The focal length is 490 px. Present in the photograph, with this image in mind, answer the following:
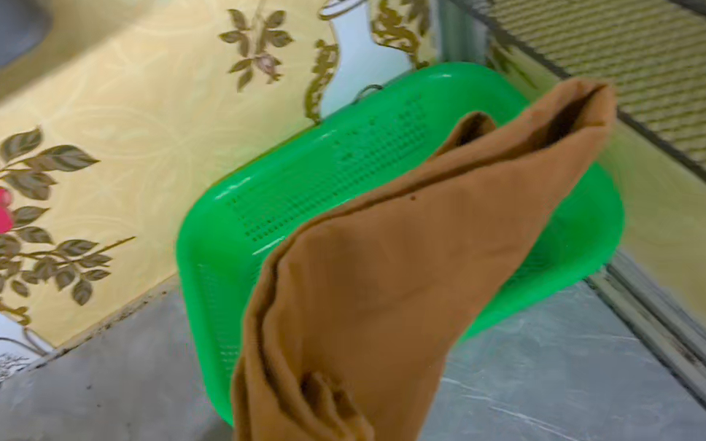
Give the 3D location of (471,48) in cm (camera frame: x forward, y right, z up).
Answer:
(56.3, 12.3, 17.5)

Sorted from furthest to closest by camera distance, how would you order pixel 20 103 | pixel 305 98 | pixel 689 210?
pixel 305 98
pixel 689 210
pixel 20 103

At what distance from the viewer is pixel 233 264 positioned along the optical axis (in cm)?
56.4

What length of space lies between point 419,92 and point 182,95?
25.4 cm

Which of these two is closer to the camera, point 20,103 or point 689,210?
point 20,103

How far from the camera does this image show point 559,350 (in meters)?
0.487

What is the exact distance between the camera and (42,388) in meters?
0.548

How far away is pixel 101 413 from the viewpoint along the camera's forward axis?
526mm

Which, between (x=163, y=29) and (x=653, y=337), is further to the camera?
(x=653, y=337)

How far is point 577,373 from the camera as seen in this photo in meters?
0.475

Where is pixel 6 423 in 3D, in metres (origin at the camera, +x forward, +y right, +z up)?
(0.537, -0.420, -0.231)

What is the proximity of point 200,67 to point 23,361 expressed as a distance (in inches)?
16.82

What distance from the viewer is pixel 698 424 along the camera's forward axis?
0.444 metres

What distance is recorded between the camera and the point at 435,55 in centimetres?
58.9

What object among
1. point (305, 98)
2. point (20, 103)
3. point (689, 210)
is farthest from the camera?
point (305, 98)

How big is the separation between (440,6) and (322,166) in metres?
0.200

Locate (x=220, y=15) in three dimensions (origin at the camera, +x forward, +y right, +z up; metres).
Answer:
(0.429, -0.121, 0.173)

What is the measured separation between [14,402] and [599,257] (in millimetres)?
647

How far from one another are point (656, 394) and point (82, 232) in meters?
0.557

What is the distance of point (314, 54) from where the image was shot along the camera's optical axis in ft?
1.666

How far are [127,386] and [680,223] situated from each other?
0.562m

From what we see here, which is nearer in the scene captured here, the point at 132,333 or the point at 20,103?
the point at 20,103

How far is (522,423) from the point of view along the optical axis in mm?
460
